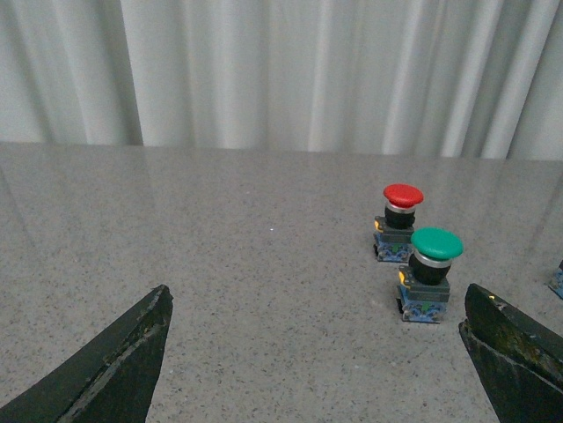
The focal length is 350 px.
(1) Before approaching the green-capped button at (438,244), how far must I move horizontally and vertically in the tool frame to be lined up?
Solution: Right 11.1 cm, down 8.2 cm
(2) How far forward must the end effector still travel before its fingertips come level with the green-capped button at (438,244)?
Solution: 14.2 cm
